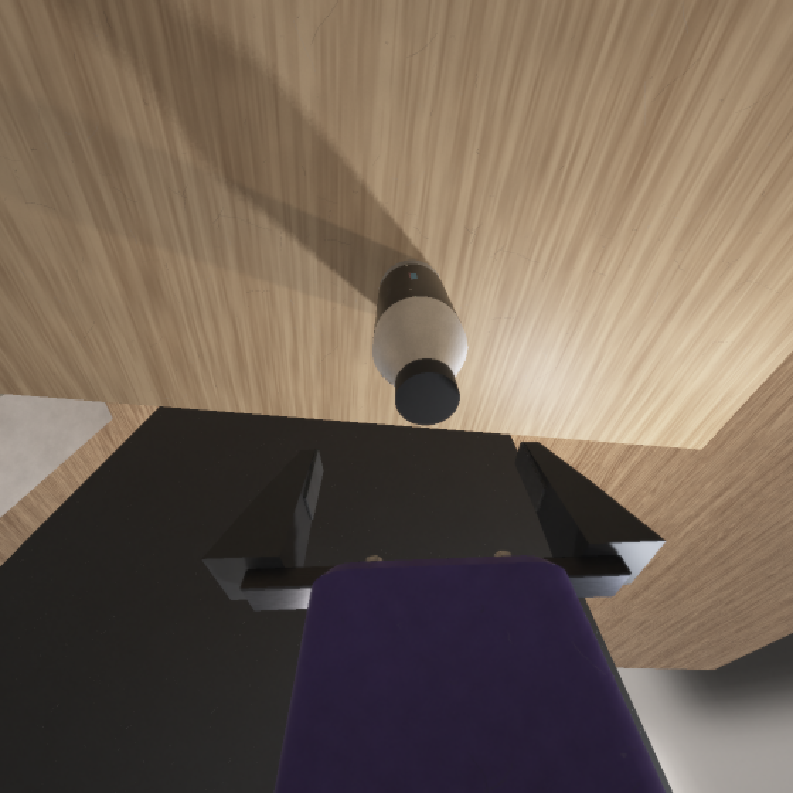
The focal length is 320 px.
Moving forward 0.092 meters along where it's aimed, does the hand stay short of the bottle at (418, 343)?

No.

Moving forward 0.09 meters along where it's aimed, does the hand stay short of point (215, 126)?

Yes.

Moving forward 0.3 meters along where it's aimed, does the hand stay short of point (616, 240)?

No.

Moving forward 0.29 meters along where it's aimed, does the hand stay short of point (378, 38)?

No.

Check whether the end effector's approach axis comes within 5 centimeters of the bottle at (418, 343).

Yes.

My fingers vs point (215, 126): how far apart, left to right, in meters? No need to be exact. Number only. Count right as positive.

-0.12

